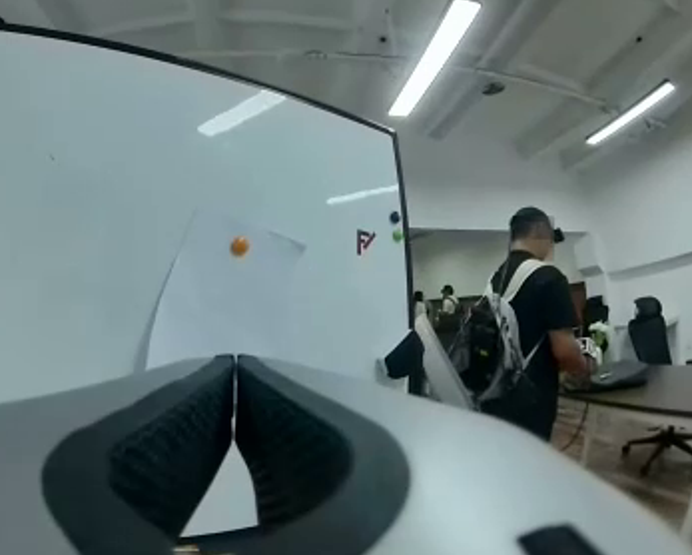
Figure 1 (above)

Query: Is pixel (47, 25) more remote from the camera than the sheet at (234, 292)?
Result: yes
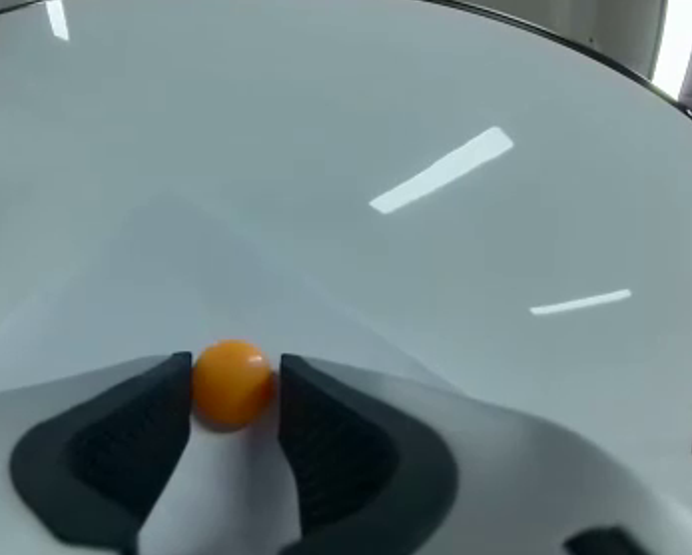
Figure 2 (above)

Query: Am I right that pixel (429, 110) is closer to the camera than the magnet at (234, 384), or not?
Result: no
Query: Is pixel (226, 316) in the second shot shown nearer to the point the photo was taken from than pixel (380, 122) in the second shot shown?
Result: yes
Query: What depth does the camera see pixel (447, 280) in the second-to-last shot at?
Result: 500.4 centimetres
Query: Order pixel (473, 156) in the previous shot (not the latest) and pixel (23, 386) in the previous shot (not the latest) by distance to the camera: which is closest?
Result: pixel (23, 386) in the previous shot (not the latest)
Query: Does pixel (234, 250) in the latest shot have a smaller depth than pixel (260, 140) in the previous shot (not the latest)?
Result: yes
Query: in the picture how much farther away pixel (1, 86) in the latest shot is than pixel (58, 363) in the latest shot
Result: 3.4 centimetres
